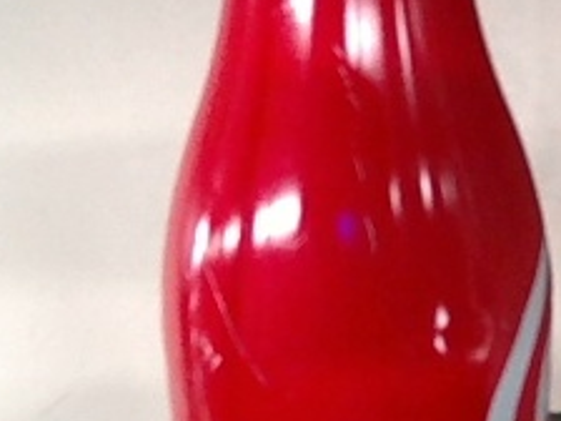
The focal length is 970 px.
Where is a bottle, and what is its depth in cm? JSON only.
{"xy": [356, 264], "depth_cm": 10.1}
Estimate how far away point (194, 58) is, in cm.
23.1
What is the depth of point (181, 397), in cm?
11.3
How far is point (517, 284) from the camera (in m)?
0.109
